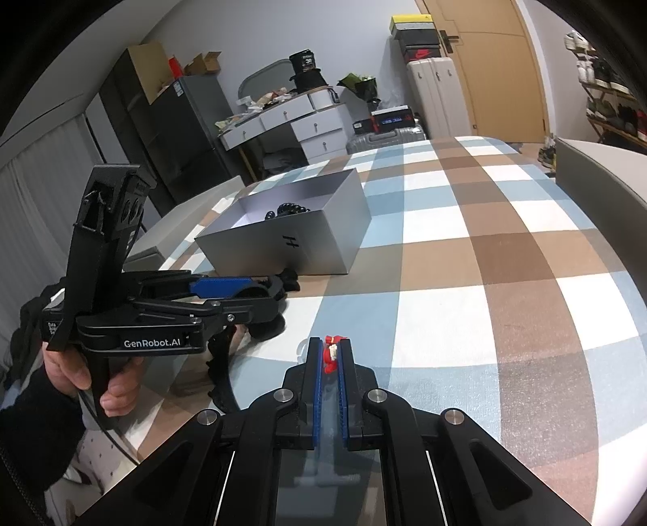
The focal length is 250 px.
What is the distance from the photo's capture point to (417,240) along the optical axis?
223 millimetres

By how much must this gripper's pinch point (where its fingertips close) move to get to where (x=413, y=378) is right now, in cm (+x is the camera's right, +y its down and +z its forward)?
(4.7, 1.9, 0.0)

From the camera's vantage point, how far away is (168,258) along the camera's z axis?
45.7 centimetres

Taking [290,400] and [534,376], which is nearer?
[290,400]

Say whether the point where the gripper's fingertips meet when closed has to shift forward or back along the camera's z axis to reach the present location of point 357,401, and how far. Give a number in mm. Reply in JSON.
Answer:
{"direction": "back", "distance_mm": 51}

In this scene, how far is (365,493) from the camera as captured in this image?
0.291 ft

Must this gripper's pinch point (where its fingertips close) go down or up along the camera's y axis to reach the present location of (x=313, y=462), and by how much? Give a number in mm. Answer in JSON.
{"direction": "down", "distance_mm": 62}

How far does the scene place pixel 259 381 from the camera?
165mm

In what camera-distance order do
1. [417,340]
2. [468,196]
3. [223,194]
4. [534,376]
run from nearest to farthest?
1. [534,376]
2. [417,340]
3. [468,196]
4. [223,194]

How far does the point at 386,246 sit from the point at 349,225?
4.0cm

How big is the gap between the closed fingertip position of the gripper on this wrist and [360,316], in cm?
5.6

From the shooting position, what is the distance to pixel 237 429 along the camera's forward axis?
0.07 metres

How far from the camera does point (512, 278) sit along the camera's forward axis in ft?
0.49

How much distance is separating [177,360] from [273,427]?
0.672ft

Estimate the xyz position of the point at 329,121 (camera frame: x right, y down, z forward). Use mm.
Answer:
(-5, -1077, 1431)

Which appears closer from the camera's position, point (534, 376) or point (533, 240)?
point (534, 376)

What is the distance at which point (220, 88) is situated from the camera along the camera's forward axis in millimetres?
1657

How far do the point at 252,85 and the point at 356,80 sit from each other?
950 mm

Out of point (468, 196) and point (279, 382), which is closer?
point (279, 382)

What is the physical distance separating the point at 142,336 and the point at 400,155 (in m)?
0.51

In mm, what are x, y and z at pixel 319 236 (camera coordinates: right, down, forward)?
(-9, -36, 202)

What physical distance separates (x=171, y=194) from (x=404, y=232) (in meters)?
2.78

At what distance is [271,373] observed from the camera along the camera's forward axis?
0.548 feet

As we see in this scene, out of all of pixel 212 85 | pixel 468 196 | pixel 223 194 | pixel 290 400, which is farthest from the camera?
pixel 212 85

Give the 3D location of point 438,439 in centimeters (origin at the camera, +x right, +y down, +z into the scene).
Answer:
(3.4, 5.0, 6.1)

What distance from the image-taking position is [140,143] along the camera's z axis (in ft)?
5.79

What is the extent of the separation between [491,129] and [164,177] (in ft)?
10.30
